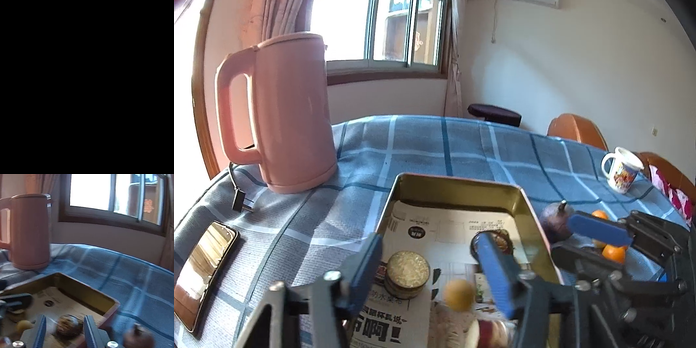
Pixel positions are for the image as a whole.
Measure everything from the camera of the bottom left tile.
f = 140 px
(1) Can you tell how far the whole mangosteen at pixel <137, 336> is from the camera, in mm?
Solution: The camera is 145 millimetres from the whole mangosteen at pixel <137, 336>.
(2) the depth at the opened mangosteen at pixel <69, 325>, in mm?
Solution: Somewhere near 166 millimetres.
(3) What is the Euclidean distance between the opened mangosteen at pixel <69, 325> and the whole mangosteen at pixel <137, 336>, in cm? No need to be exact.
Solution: I'd say 9 centimetres.
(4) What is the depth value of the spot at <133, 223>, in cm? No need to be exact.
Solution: Estimated at 162 centimetres.
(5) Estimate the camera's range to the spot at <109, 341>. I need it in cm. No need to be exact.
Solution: I'd say 8 centimetres.
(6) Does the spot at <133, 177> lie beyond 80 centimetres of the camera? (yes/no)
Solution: Yes.
